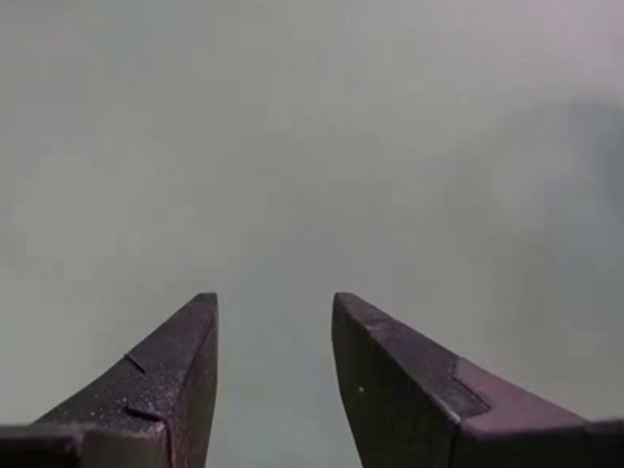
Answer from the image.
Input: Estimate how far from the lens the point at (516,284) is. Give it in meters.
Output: The depth is 0.204 m.
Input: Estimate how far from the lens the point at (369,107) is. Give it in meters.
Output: The depth is 0.201 m.
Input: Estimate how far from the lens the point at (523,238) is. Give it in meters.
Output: The depth is 0.205 m.
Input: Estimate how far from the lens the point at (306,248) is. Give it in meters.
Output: The depth is 0.197 m.
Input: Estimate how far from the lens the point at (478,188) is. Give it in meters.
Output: The depth is 0.204 m.
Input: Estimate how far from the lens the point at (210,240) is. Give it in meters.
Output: The depth is 0.193 m.
